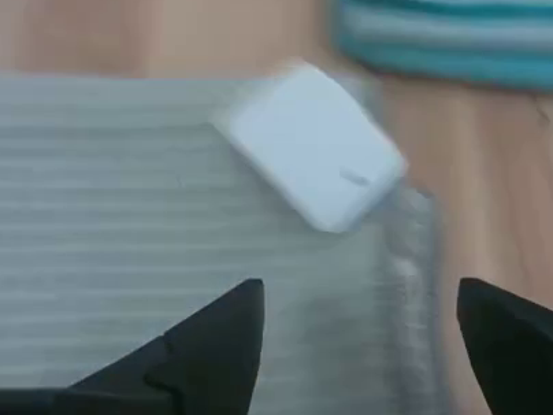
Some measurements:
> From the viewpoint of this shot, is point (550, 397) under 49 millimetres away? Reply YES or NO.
NO
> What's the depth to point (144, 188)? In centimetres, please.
16.2
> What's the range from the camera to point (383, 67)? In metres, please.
0.182
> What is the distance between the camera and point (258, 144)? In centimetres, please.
14.4
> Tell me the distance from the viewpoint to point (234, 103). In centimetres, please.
17.7
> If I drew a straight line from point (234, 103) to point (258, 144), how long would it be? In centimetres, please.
4.0
